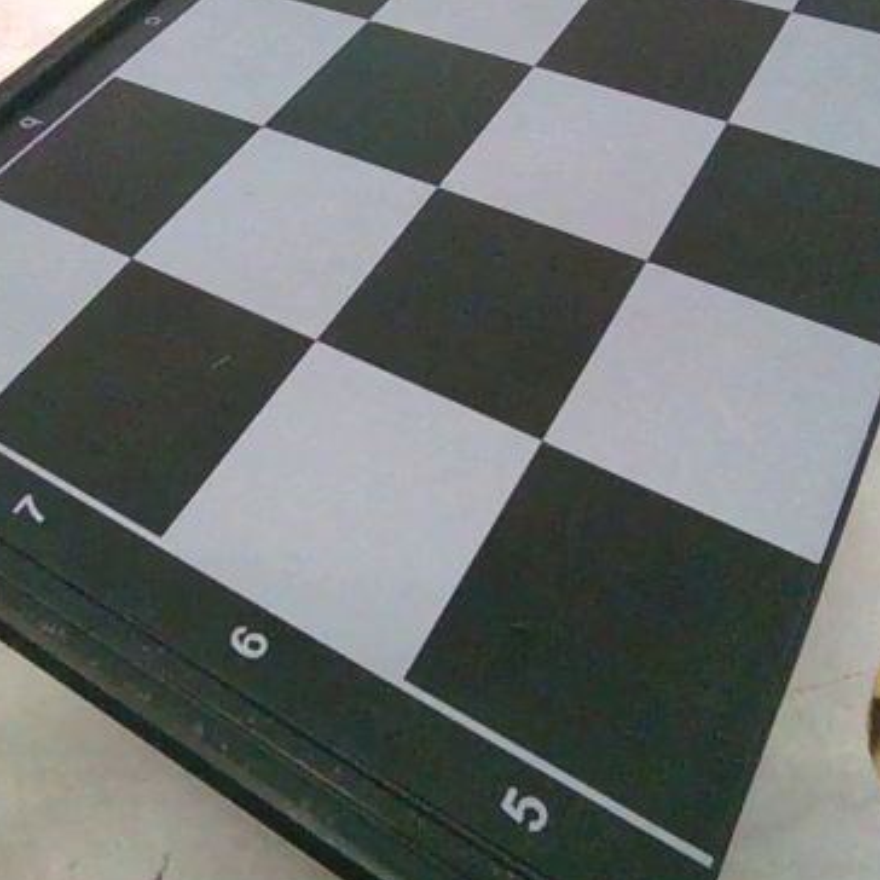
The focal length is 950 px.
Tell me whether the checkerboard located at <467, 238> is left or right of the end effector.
Right.
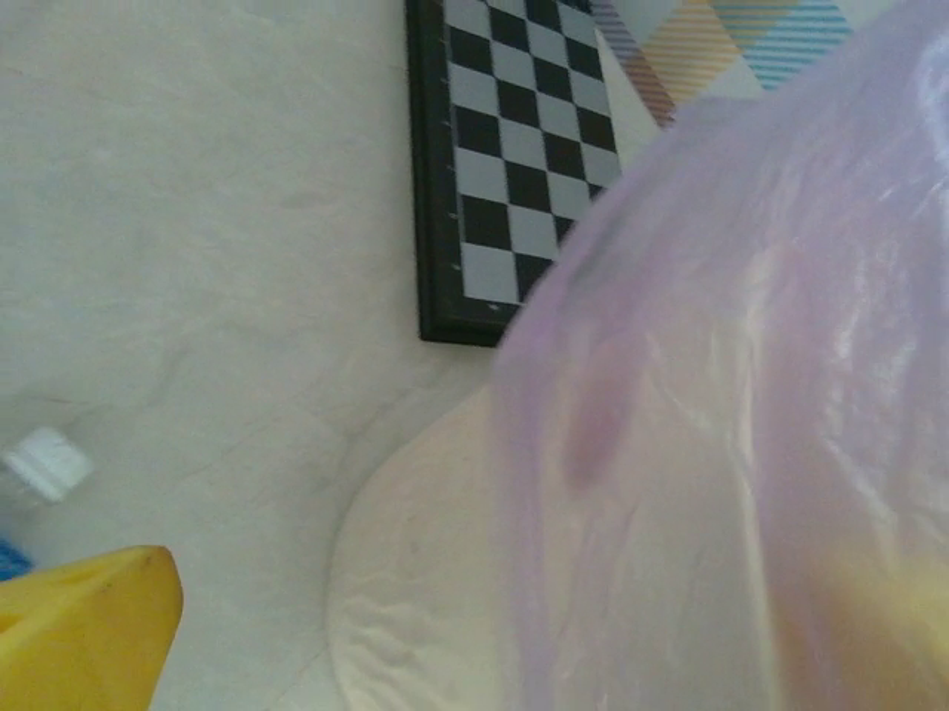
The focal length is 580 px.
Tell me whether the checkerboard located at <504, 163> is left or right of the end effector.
Right.
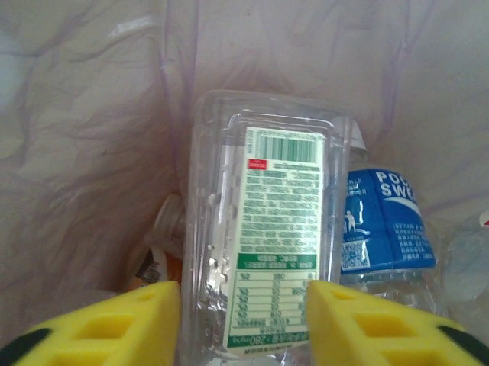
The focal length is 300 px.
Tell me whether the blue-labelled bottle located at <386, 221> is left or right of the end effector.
Right.
